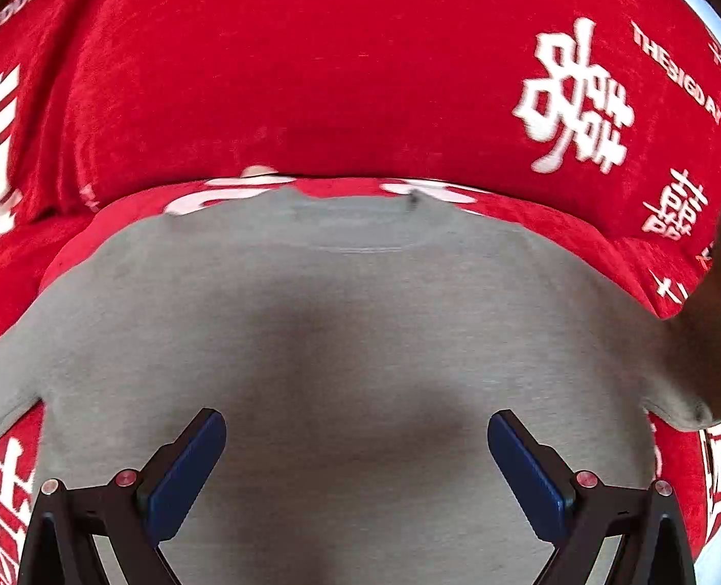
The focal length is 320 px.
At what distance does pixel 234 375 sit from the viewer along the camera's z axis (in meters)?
0.154

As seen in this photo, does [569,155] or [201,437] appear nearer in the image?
[201,437]

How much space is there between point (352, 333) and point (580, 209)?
0.374 metres

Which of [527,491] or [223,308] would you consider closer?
[527,491]

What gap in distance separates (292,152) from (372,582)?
1.097 feet

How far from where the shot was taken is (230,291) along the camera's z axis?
19.0 cm

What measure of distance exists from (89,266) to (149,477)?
230 millimetres

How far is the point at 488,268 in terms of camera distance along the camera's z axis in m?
0.229

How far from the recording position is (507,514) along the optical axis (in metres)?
0.117

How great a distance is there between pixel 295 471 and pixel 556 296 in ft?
0.732

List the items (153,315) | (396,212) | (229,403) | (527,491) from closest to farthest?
(527,491) → (229,403) → (153,315) → (396,212)

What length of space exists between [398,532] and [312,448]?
58 mm

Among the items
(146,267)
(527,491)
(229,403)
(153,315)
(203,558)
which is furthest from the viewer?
(146,267)

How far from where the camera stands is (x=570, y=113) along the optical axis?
0.239 meters

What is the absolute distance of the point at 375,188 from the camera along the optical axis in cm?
31.1

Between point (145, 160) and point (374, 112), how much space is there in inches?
9.56

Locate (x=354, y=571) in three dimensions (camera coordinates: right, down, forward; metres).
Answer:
(-0.002, 0.122, 0.098)

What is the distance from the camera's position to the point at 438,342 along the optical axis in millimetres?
181

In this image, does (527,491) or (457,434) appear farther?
(457,434)

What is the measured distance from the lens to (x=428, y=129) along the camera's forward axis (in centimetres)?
26.7

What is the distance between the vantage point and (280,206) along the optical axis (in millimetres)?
250

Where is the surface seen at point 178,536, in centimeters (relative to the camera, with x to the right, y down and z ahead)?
(-8.6, 11.2, 9.5)

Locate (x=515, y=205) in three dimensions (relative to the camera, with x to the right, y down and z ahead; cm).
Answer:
(18.4, -10.6, 33.5)
